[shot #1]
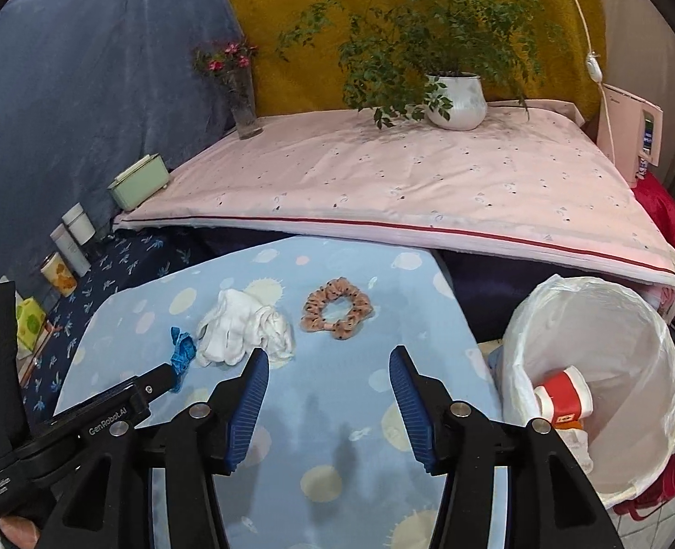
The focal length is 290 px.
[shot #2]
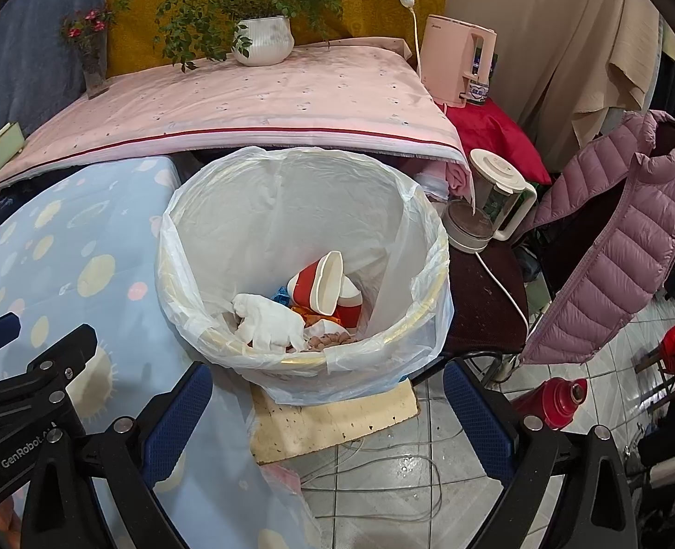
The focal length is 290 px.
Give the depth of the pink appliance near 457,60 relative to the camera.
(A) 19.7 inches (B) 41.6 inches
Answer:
A
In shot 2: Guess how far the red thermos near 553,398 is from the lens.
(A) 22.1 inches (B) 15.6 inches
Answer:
A
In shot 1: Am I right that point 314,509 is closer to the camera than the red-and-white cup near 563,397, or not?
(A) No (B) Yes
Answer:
B
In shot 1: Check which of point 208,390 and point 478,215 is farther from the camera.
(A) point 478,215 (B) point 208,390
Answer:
A
